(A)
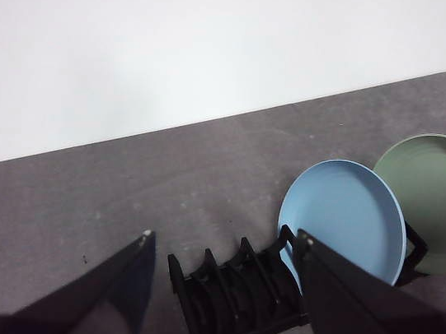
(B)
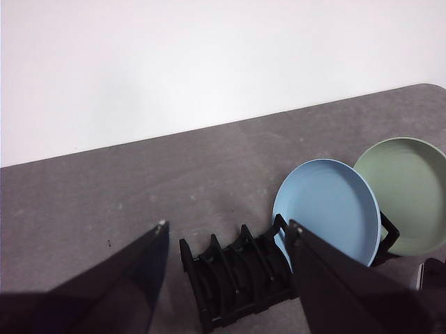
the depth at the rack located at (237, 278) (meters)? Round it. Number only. 0.51
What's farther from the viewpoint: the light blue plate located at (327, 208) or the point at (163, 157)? point at (163, 157)
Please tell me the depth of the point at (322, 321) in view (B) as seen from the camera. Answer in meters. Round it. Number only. 0.10
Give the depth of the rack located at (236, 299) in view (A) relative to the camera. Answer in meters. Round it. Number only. 0.51
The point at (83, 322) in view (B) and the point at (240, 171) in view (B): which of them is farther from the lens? point at (240, 171) in view (B)
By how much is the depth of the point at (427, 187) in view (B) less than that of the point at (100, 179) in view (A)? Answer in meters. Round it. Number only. 0.19
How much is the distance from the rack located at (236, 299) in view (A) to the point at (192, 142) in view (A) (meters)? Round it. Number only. 0.39
